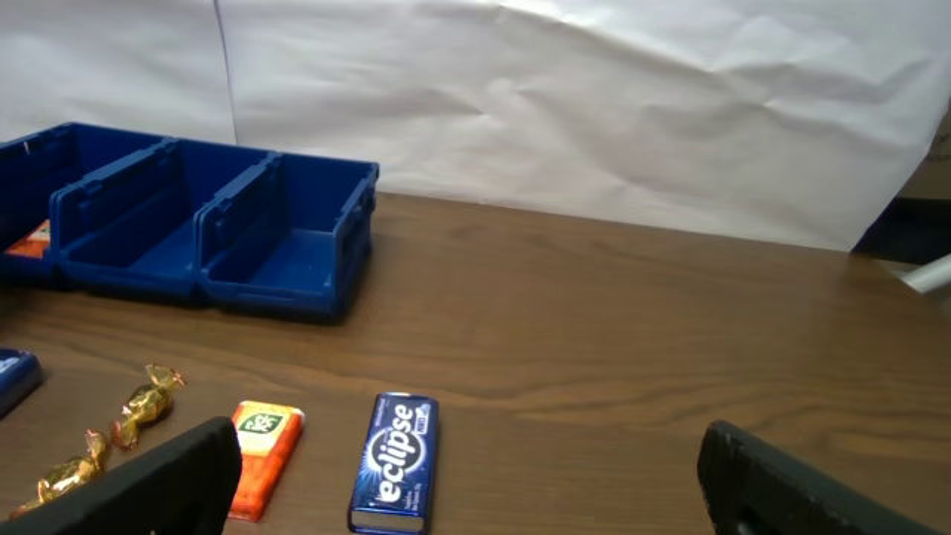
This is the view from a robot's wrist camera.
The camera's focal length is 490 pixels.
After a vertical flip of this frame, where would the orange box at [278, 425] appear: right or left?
Left.
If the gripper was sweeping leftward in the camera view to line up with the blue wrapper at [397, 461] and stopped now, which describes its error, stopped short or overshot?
Stopped short.
